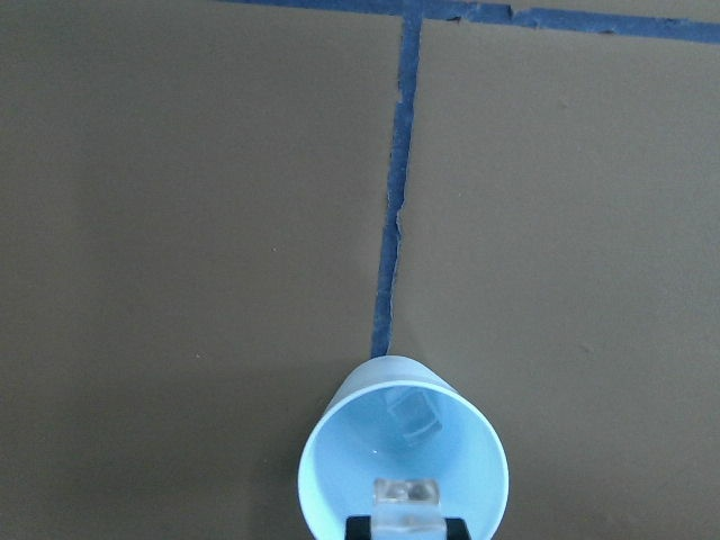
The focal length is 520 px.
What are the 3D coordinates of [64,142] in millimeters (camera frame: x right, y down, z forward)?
(-151, -64, 265)

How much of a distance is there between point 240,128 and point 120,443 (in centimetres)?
17.7

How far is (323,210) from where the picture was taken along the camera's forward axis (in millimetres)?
266

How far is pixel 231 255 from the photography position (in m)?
0.268

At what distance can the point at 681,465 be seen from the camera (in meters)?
0.272

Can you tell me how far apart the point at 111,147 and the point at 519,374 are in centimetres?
23.9

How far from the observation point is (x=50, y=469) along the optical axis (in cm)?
27.7

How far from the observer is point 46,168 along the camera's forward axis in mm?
266

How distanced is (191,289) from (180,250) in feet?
0.069

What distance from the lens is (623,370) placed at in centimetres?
26.9

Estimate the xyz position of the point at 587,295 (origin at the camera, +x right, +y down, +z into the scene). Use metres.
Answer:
(0.116, 0.014, 0.267)

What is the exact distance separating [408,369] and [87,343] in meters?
0.170

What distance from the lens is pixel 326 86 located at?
0.856 ft

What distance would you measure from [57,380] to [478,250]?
0.755ft

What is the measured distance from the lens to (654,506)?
27.4cm

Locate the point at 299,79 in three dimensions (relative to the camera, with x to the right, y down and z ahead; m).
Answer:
(-0.031, -0.095, 0.261)

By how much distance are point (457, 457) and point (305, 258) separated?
12.0cm

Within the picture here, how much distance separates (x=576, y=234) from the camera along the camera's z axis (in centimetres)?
26.5
